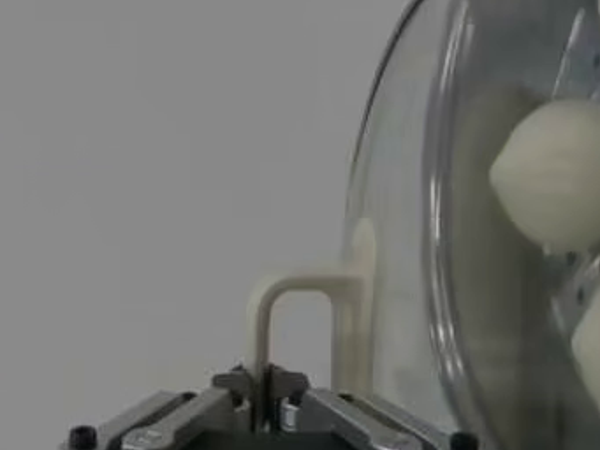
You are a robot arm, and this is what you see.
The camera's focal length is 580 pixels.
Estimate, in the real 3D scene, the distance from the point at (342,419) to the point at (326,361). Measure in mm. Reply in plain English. The point at (342,419) and the point at (326,361) are 386 millimetres apart.
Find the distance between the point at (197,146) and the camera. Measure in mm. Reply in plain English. The point at (197,146) sits 551 millimetres from the camera.
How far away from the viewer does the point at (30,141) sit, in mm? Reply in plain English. In camera coordinates, the point at (30,141) has a depth of 526 millimetres.
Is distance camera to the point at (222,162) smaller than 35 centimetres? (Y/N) N
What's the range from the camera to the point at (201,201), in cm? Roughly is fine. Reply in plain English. Looking through the camera, the point at (201,201) is about 55 centimetres away.
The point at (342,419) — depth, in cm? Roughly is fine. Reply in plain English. Measured from the camera, the point at (342,419) is 18 centimetres away.
